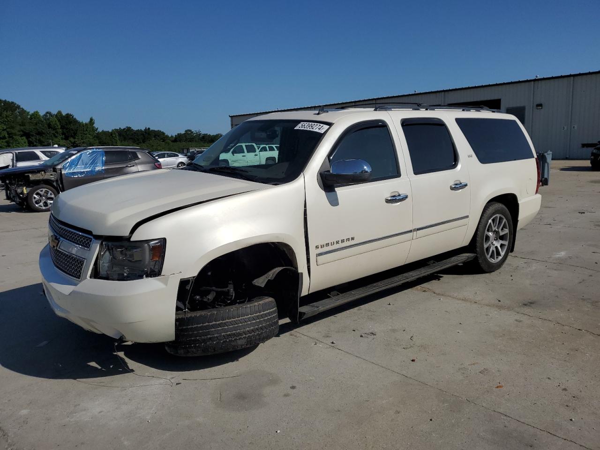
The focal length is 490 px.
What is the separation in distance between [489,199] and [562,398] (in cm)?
288

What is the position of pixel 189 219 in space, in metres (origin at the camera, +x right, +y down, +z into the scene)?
(-0.74, -0.04, 3.29)

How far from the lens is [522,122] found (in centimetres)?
3259

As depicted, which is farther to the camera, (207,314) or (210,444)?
(207,314)

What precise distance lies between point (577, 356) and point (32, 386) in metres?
4.04

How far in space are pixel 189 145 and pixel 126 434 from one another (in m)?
64.7

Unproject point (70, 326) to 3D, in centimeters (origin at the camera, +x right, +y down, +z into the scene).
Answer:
(-210, 93, 454)

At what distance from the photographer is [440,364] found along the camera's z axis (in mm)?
3707

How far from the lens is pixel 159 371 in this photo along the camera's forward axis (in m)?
3.69

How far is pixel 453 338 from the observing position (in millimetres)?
4184

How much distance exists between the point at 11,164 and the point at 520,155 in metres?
17.8

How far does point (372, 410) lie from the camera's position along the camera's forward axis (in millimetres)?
3115

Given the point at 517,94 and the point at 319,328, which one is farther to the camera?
the point at 517,94

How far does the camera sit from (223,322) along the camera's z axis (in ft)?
11.3

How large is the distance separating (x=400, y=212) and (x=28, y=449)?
3.31 meters

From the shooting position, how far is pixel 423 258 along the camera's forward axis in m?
5.31

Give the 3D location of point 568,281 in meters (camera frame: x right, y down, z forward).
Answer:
(3.07, 0.64, 5.64)

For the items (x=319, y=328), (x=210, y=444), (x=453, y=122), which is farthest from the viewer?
(x=453, y=122)

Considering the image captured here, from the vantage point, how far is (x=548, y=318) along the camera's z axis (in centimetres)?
457

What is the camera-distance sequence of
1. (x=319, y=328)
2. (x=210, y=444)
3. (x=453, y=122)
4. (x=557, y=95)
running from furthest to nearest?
(x=557, y=95), (x=453, y=122), (x=319, y=328), (x=210, y=444)

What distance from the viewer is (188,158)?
23.3 metres

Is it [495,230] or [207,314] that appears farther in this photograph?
[495,230]

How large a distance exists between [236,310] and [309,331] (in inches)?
42.2
